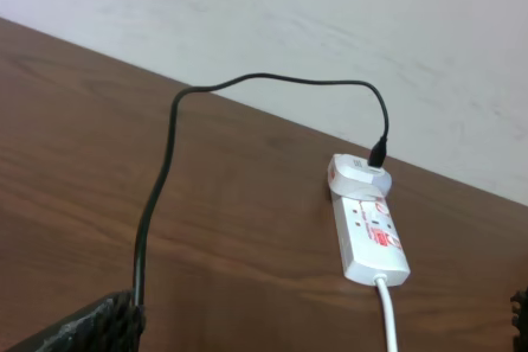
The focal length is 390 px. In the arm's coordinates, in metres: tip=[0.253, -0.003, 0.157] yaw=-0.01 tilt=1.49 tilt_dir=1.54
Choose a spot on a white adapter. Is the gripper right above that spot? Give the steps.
White adapter: at (359, 181)
Where the gripper would land: below the image
Offset right in the image: about 0.084 m
Offset up in the image: about 0.304 m
Image right, in the arm's axes = (cos(yaw), sin(yaw)) = (cos(-0.01), sin(-0.01)) = (1.000, -0.010)
Image up, in the arm's axes = (-sin(yaw), cos(yaw)) = (0.010, 1.000)
Move = offset right * image right + offset up * image up = 0.084 * (1.000, -0.010) + 0.304 * (0.010, 1.000) = (0.087, 0.303) m
Target = tip + move = (0.253, -0.003) + (0.087, 0.303) = (0.340, 0.300) m
Distance to move = sqrt(0.087^2 + 0.303^2) = 0.315 m
Lined up (within 0.02 m)? 0.315 >= 0.02, so no
